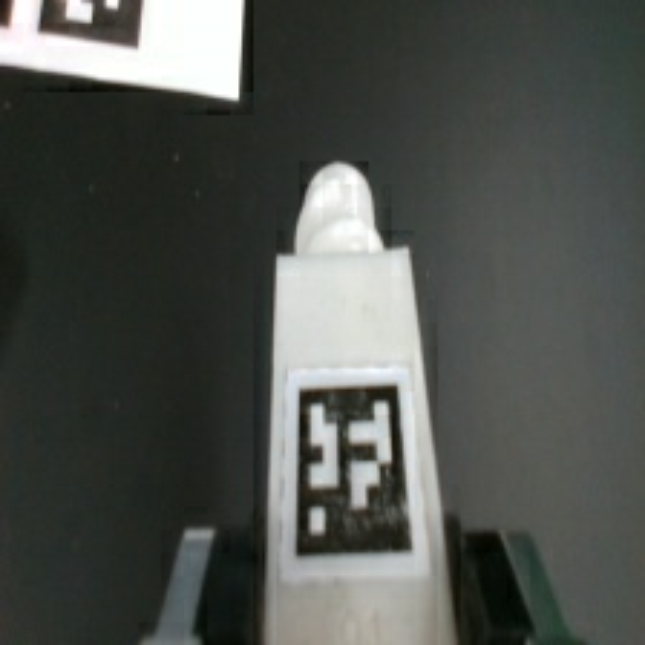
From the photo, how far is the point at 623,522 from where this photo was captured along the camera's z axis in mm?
215

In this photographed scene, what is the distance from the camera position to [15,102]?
8.09 inches

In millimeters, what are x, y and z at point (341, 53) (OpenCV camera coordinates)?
(7, -74, 225)

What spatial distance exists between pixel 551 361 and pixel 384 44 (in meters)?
0.119

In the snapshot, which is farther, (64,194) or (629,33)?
(629,33)

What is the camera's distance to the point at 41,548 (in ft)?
0.614

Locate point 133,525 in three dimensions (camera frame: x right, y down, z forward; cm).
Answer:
(-8.1, 4.9, 19.2)

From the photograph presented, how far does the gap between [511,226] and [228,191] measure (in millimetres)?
137

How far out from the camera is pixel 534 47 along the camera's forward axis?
0.779 ft

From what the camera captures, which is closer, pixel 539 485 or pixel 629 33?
pixel 539 485

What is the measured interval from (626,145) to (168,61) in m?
0.231

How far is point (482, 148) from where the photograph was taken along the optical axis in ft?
0.748

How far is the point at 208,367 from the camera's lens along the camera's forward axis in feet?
0.663

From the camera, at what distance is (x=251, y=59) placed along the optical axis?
22.0 cm

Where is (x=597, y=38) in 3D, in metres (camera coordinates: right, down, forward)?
(0.143, -0.083, 0.241)

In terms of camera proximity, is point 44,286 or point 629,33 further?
point 629,33

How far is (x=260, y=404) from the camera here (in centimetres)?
20.3

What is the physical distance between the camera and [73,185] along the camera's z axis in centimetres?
20.4

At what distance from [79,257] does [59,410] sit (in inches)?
1.50

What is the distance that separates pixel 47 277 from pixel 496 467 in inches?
8.14

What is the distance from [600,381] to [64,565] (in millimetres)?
246
